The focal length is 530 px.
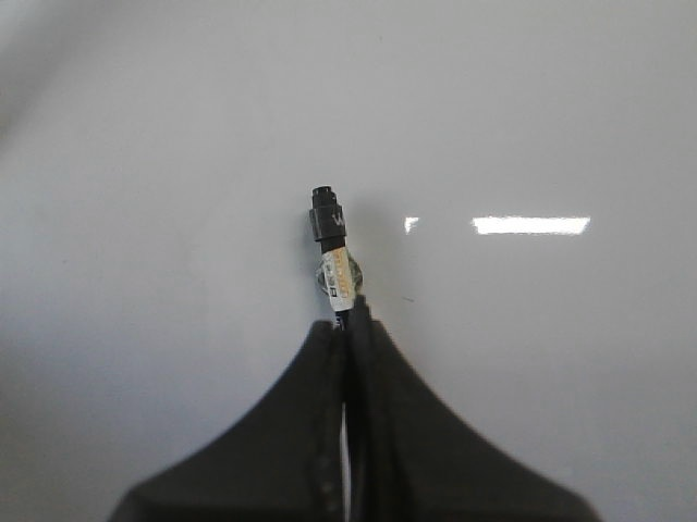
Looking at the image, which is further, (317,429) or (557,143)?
(557,143)

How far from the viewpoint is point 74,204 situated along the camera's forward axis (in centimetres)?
37.6

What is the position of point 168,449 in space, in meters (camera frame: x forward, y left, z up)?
(0.358, 0.120, -0.142)

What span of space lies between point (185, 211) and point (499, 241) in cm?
21.6

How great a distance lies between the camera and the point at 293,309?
0.362 m

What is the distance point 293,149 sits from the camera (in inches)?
14.67

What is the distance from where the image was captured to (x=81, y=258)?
372 mm

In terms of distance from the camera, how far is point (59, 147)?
14.99 inches

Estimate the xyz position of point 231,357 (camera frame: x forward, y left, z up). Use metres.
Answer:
(0.361, 0.080, -0.081)

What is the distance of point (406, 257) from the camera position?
0.362 metres

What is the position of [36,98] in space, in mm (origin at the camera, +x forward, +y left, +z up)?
(386, 224, 99)

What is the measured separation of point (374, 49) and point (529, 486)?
355mm

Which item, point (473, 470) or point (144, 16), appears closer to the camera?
point (473, 470)

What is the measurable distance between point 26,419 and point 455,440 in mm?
385

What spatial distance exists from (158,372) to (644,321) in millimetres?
323

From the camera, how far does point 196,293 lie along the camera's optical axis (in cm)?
36.6

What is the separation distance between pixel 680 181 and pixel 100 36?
1.361 feet

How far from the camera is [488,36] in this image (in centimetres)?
37.5

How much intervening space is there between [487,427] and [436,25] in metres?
0.276

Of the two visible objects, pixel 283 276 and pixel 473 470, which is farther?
pixel 283 276

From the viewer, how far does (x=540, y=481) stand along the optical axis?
2.48 inches
